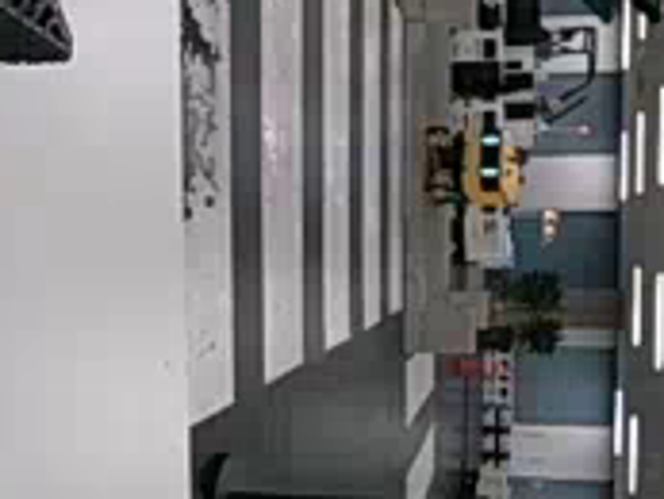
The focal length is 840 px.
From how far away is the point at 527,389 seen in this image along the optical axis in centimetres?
1099.7

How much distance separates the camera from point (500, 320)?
439.83 inches

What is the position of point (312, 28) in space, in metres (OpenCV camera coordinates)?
(-0.080, -0.991, 3.829)

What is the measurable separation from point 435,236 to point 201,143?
521.6cm

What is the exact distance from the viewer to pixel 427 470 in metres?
7.840

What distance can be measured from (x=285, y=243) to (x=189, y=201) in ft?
3.144

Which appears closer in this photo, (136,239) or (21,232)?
(21,232)

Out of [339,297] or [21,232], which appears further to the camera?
[339,297]

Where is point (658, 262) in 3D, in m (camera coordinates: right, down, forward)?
(3.993, 0.166, 9.972)

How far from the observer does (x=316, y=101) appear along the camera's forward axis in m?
3.930

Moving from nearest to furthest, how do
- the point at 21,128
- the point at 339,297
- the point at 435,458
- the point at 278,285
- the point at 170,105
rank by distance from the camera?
the point at 21,128, the point at 170,105, the point at 278,285, the point at 339,297, the point at 435,458

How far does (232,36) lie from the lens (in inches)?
112.02

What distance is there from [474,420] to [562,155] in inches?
148.76

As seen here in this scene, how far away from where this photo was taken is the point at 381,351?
5.589 meters

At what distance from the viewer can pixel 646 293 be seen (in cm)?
1004.3

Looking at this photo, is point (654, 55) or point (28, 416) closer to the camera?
point (28, 416)

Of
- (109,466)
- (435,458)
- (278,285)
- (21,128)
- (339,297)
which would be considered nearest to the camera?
(21,128)

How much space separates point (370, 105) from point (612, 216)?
673.1 centimetres

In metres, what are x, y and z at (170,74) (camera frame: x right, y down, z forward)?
(-0.112, -0.121, 0.598)

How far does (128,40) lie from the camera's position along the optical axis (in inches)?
21.26

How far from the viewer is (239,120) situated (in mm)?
2925

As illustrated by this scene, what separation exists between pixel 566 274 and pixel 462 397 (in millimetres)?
2170

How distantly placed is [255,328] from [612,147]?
8987mm
